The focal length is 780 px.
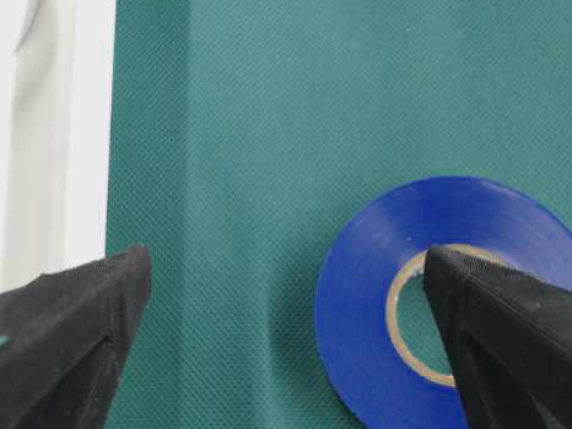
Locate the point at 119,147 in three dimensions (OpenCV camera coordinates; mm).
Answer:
(-51, -20, 238)

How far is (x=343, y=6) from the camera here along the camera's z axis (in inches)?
9.77

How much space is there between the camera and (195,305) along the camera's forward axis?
0.738 feet

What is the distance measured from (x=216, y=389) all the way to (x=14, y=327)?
11.7 cm

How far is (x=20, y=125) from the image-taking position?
9.38 inches

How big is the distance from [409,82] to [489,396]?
12.9 cm

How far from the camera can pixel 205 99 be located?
24.1 centimetres

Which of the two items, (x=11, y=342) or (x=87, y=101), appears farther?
(x=87, y=101)

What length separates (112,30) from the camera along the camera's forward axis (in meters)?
0.204

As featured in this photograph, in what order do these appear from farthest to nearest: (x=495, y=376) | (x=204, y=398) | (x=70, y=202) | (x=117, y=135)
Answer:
(x=117, y=135) > (x=204, y=398) > (x=70, y=202) > (x=495, y=376)

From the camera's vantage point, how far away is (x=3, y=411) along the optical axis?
0.098 m

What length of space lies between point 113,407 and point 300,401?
0.173 ft

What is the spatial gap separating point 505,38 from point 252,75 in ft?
0.258

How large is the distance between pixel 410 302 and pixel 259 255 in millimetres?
45

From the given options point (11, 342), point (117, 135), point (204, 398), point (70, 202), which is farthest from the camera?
point (117, 135)

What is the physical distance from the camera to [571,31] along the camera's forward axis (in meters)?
0.244

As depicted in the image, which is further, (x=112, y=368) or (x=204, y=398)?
(x=204, y=398)

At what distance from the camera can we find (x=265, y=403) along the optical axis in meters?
0.217

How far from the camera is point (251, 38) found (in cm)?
24.6

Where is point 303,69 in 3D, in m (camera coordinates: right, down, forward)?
(0.005, -0.045, 0.243)

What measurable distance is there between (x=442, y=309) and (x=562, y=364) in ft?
0.174

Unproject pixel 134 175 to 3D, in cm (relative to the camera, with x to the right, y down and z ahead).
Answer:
(-4.6, -1.2, 23.5)

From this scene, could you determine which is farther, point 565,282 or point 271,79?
point 271,79
